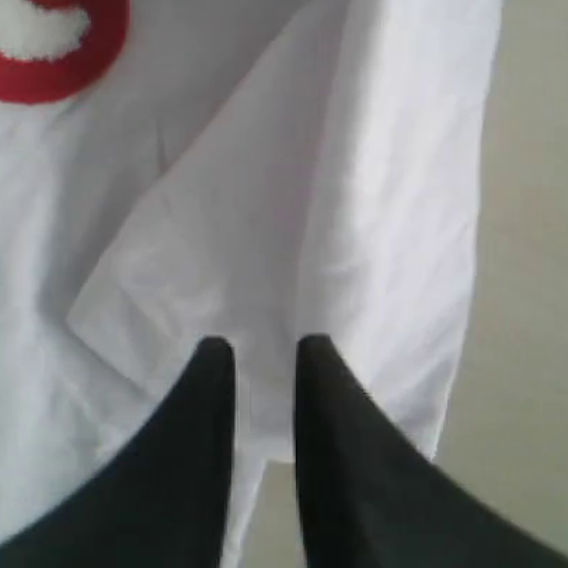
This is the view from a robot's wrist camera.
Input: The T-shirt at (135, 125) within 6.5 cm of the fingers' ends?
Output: no
